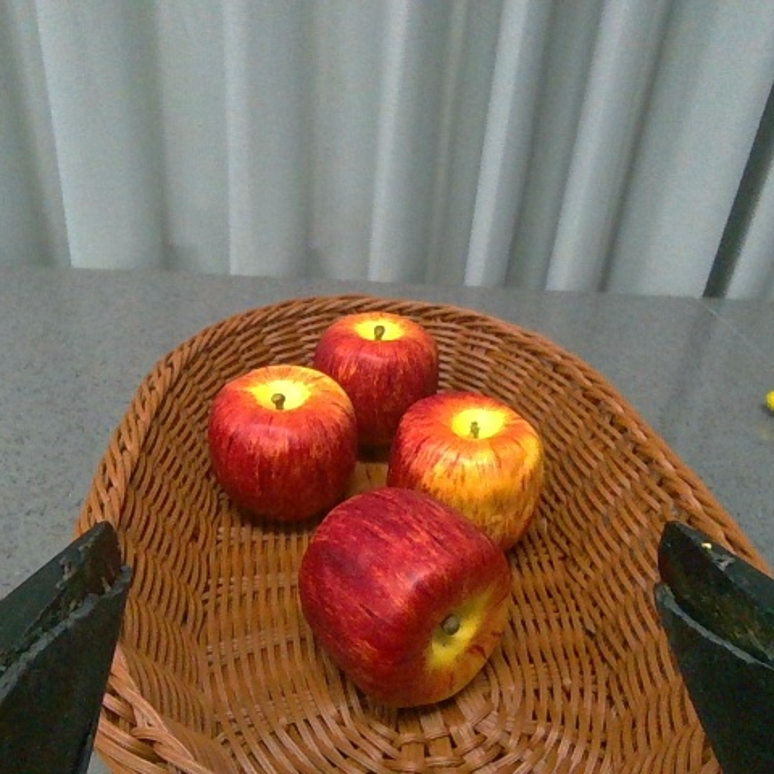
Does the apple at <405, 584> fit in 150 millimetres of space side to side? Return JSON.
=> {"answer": true}
